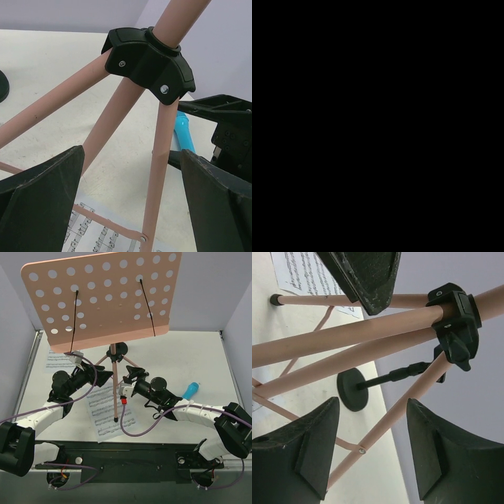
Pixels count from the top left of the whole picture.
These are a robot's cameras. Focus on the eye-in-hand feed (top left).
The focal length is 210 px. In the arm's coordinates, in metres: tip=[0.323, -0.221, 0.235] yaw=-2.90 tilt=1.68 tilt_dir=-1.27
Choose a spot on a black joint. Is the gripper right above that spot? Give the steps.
Black joint: pixel (149, 57)
Spot straight below the gripper: (57, 240)
Error right in the picture ≈ -0.013 m (as if seen from straight overhead; perspective puts the point's pixel right of the landing spot)
Error up in the picture ≈ 0.041 m
Picture right, in the arm's axes = (cos(yaw), sin(yaw)) = (cos(-2.90), sin(-2.90)) = (-0.971, -0.239)
Picture up, in the arm's axes = (-sin(yaw), cos(yaw)) = (0.239, -0.971)
Move = error right * picture right + error up * picture up = -0.013 * (-0.971, -0.239) + 0.041 * (0.239, -0.971) = (0.022, -0.037) m
Goal = tip + move = (0.323, -0.221) + (0.022, -0.037) = (0.345, -0.258) m
Distance to move = sqrt(0.022^2 + (-0.037)^2) = 0.043 m
Lined up (within 0.02 m)? 0.043 >= 0.02, so no
